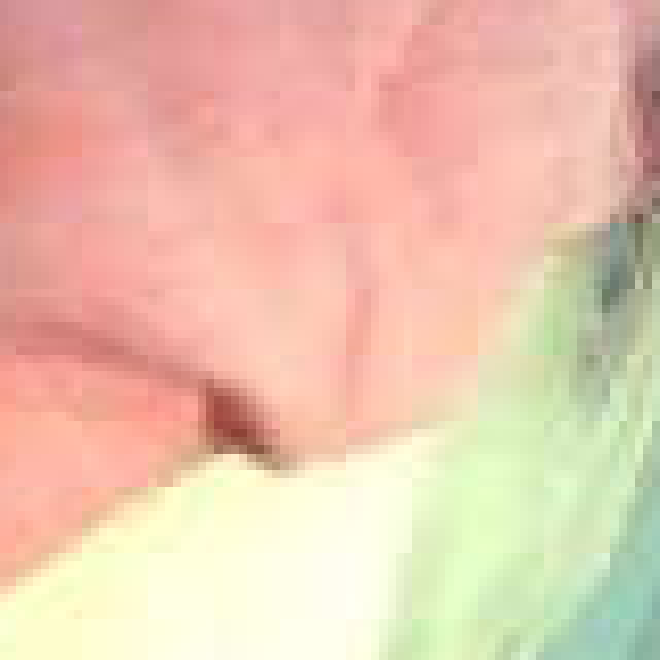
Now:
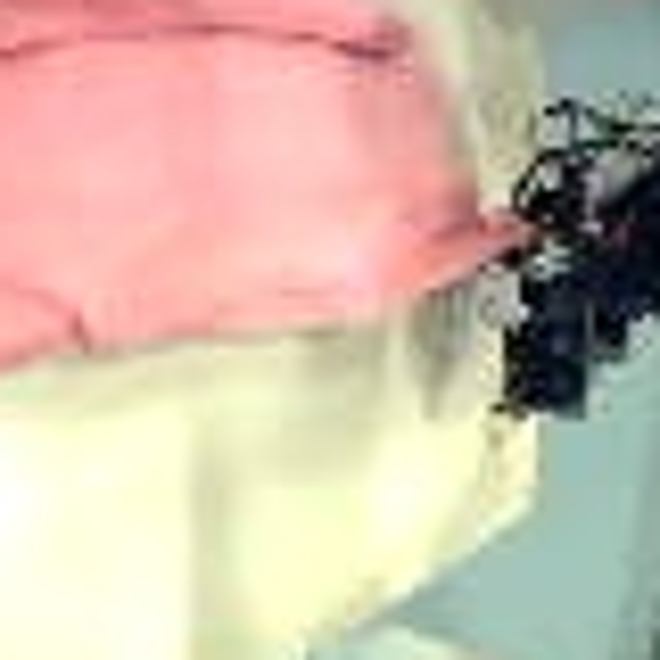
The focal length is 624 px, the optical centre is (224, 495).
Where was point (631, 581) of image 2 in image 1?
[650, 627]
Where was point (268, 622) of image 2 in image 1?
out of view
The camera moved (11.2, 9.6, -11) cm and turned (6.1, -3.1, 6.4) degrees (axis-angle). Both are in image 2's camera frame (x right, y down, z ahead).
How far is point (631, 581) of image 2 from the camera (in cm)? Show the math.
In image 1: (650, 627)
Lens distortion: too large to triangulate
Depth ≈ 107.3 cm
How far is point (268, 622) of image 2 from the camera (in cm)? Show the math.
In image 1: out of view, so can't triangulate
Depth ≈ 41.6 cm
